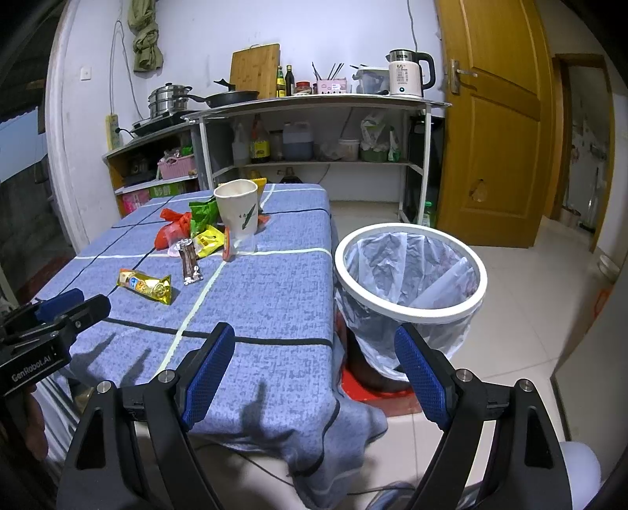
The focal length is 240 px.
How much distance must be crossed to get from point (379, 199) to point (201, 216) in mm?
1309

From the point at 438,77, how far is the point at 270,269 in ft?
4.958

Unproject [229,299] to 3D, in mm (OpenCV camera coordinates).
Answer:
(-92, 39, 253)

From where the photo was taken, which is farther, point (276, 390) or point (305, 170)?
point (305, 170)

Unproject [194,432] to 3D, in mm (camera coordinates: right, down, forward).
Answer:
(-96, 138, 144)

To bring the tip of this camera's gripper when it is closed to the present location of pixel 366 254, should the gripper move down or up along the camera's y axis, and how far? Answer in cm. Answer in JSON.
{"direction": "up", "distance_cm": 5.4}

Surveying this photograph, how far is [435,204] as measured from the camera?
1105 millimetres

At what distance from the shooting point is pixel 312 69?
1.044 metres

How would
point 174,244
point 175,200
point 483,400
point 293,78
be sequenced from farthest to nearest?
point 293,78 > point 175,200 > point 174,244 > point 483,400

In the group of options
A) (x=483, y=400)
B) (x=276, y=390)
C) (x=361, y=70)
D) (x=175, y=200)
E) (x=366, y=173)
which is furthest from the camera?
(x=366, y=173)

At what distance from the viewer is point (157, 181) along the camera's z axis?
3.454 feet

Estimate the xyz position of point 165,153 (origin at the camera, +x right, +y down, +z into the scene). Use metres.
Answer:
(-0.777, -0.584, 1.008)

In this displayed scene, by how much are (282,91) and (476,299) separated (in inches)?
53.70

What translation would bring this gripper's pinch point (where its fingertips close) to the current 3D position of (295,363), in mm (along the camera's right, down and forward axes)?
(-15, 44, 54)

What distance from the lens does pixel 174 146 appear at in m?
1.029

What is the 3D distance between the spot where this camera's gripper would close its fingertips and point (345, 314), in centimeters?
21.3

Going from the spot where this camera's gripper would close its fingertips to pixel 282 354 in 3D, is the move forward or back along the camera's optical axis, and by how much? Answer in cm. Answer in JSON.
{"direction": "forward", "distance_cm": 6.3}

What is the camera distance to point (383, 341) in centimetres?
30.1

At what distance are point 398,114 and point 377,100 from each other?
413 millimetres

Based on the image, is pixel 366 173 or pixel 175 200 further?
pixel 366 173

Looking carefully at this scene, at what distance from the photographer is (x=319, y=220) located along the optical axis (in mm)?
419

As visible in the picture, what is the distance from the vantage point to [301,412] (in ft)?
0.480

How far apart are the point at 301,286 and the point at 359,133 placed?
128.7cm

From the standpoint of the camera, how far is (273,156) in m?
1.263

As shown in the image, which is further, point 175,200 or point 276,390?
point 175,200

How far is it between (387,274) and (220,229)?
12.96 inches

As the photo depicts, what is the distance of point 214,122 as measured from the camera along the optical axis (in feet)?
3.318
